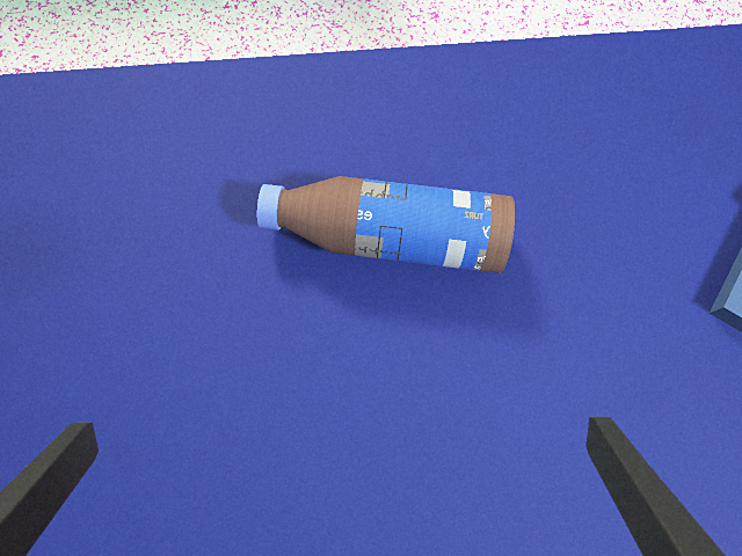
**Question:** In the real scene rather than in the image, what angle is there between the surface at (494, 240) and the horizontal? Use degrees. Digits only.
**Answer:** 33

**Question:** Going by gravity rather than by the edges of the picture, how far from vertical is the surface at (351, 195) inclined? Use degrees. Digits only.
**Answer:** 81

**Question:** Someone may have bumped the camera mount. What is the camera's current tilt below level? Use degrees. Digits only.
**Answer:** 72

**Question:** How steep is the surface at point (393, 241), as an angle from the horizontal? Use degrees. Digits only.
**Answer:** 53

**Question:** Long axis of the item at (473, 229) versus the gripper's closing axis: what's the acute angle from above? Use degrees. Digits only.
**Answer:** 7

